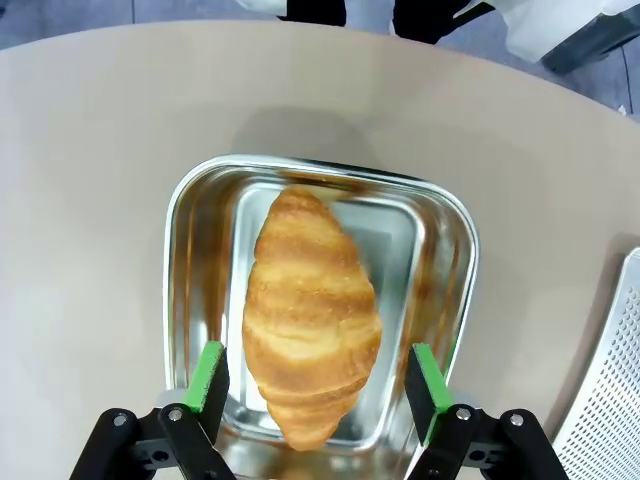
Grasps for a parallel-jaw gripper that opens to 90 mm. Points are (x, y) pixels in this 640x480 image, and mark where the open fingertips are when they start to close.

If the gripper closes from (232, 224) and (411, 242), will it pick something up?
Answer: No

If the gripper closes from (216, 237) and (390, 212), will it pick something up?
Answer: No

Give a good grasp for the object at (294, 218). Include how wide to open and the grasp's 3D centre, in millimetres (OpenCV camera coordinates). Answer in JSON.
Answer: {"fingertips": [[232, 333], [401, 338]], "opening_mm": 89, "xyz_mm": [-3, 46, 183]}

